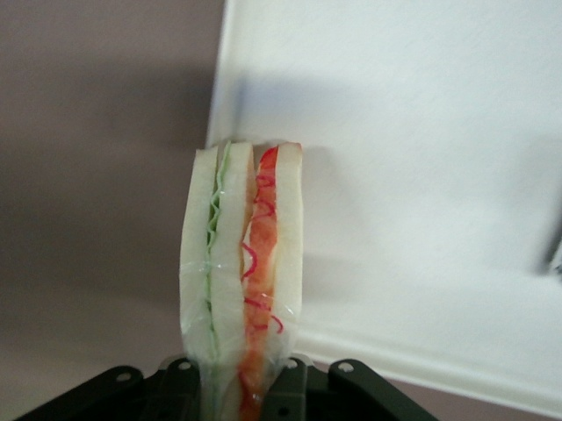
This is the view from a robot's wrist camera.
Need to know if the spot at pixel x=205, y=165 is further from the camera than the spot at pixel x=483, y=160. Answer yes or no.
Answer:
No
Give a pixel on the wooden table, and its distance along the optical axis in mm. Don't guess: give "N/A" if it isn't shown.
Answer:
N/A
quick q: the spot at pixel x=216, y=240 under 300 mm from the cam? Answer yes or no.
Answer:
Yes
What's the z-distance of the sandwich from the camera (mm)? No need to be exact. Number only. Don't guess: give "N/A" if it isn't shown.
Answer:
121
Find a cream tray and give the pixel. Don't guess: give "N/A" if it isn't shown.
Answer:
x=395, y=175
